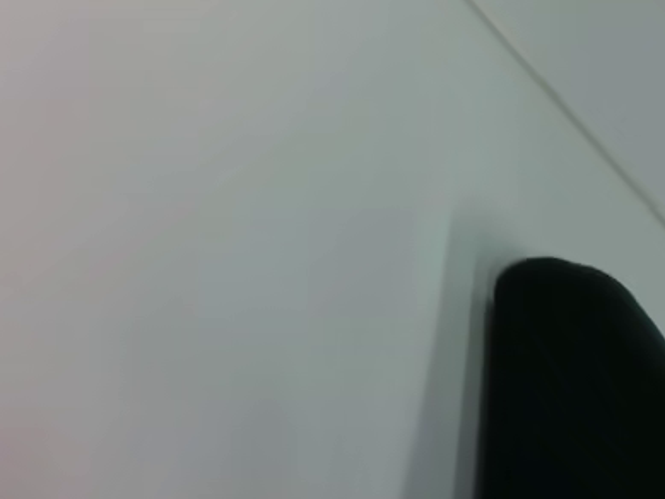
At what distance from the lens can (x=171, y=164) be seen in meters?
0.209

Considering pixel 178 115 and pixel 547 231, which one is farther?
pixel 547 231

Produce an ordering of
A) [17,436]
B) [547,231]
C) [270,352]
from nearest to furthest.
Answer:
[17,436] < [270,352] < [547,231]

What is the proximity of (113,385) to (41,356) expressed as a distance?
0.014 meters

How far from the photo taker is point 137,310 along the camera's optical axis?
0.192m

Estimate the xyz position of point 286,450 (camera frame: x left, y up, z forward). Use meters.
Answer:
(0.009, -0.041, 0.210)

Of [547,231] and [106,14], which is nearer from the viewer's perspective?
[106,14]

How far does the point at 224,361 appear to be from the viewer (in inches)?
8.05

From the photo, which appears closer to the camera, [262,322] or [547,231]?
[262,322]

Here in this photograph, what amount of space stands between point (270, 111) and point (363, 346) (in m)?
0.057

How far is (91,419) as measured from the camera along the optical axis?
0.586ft

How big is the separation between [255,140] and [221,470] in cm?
7.4

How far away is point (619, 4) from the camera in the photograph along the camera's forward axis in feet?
1.355

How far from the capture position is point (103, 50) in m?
0.206

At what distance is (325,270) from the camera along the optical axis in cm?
23.5

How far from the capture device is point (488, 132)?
1.012ft

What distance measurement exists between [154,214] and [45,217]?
0.024 m

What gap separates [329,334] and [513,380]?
59mm

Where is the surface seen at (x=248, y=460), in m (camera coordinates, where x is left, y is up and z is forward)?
(0.016, -0.041, 0.202)

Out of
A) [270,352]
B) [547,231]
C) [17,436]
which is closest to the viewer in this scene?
[17,436]

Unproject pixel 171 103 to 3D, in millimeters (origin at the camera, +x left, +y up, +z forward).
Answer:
(32, 29, 215)

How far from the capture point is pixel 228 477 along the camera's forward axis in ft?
0.645

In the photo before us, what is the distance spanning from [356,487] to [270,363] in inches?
1.35
